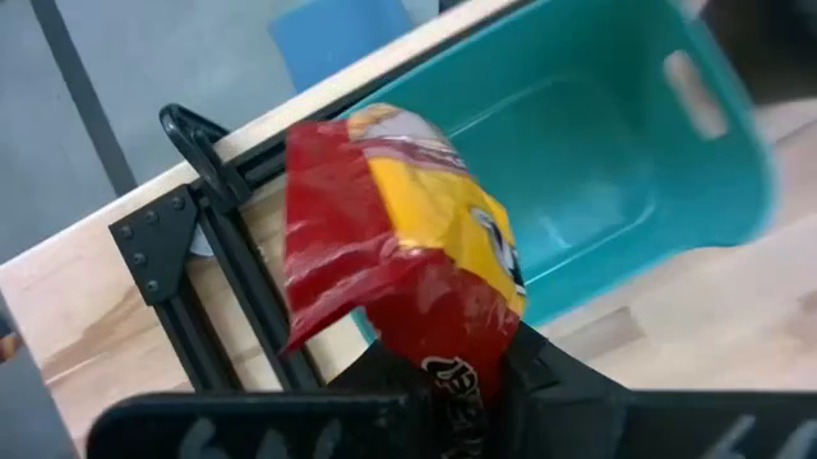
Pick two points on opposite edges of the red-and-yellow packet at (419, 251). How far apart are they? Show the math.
Physical span ≈ 4.2 cm
Opposite edges: (284, 250), (514, 253)
Apparent span = √((514 − 284)² + (253 − 250)²) = 230 px
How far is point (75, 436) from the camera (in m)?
0.30
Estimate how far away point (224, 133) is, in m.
0.30
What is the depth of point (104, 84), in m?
1.15
